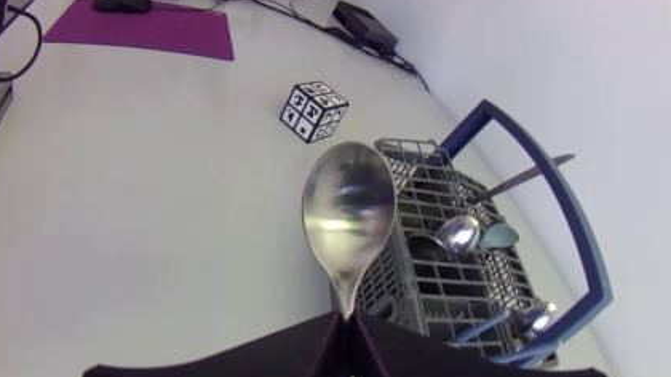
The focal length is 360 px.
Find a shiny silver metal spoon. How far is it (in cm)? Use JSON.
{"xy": [344, 210], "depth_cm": 10.3}
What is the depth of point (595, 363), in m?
0.496
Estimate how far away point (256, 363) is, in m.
0.058
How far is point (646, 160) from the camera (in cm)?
49.1
